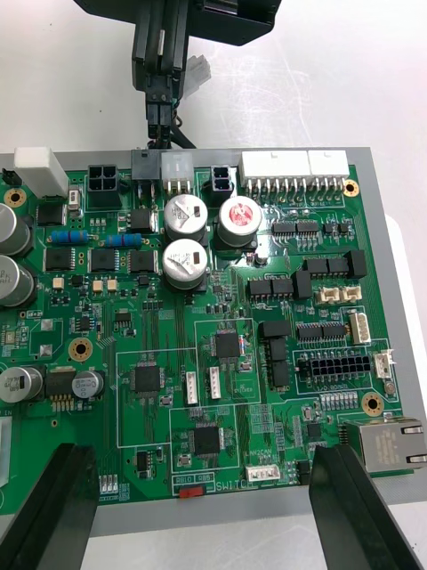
Need the small white connector seen at [359, 323]'s length. In m, please.

0.013 metres

The white terminal block seen at [40, 171] — how wide is it in reality? In m, please.

0.020 metres

Depth reading at the white terminal block seen at [40, 171]? In m, please.

0.136 metres

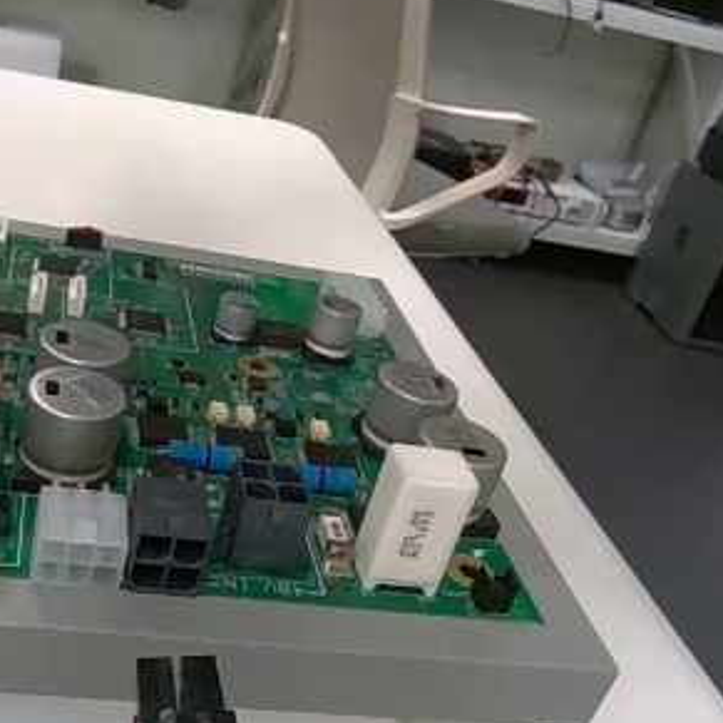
Need the white block seen at [416, 515]'s length. In m, please.

0.025 metres

The white block seen at [416, 515] — how wide is it in reality? In m, please.

0.016 metres

Depth reading at the white block seen at [416, 515]? In m, please.

0.165 metres

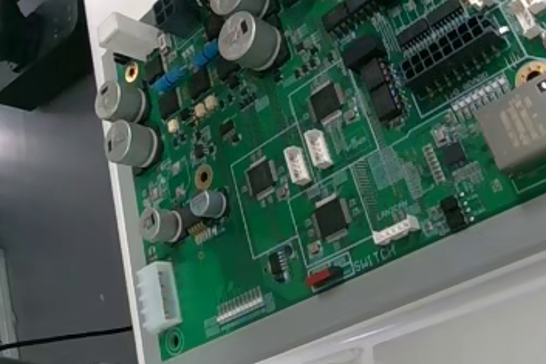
Need the white connector block seen at [158, 299]'s length. In m, please.

0.025 metres

The white connector block seen at [158, 299] — how wide is it in reality? In m, please.

0.015 metres

Depth reading at the white connector block seen at [158, 299]? In m, please.

0.223 metres

